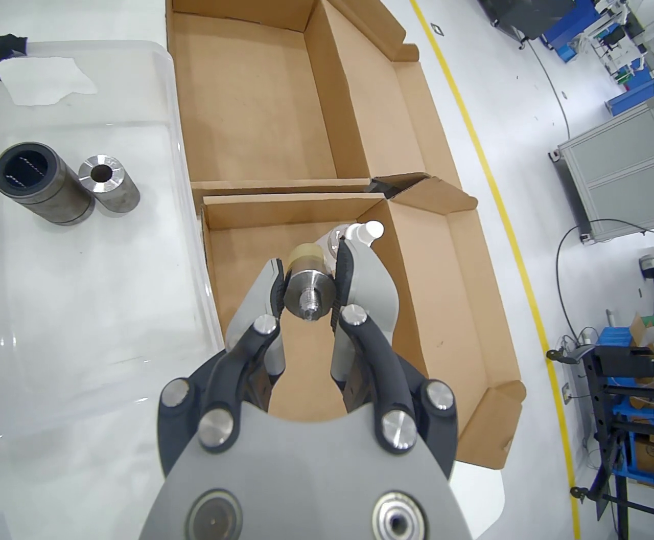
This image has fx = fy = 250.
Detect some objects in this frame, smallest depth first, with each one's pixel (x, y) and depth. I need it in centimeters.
- clear plastic bottle: [366, 233], 20.2 cm
- dark metal cylinder: [102, 176], 22.5 cm
- clear plastic tray: [97, 314], 23.8 cm
- open cardboard box: [452, 326], 35.3 cm
- open cardboard box: [278, 95], 35.6 cm

